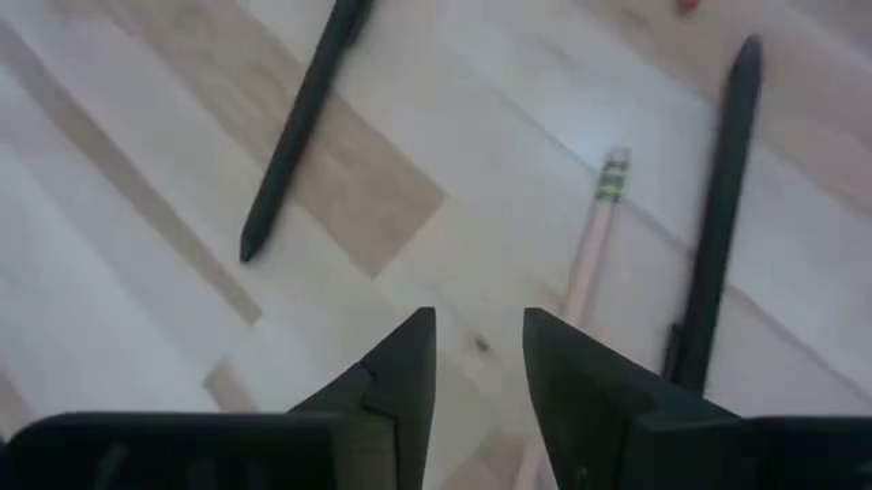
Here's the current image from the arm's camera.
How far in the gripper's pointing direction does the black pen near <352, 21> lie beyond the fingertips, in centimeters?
Still 11.0 centimeters.
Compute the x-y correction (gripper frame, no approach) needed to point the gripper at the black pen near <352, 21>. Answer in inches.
Move 1.8 inches left and 3.1 inches up.
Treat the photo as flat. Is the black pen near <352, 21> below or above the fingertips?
In the photo, the black pen near <352, 21> is above the fingertips.
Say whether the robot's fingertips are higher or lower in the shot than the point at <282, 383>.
In the shot, the robot's fingertips appear higher than the point at <282, 383>.
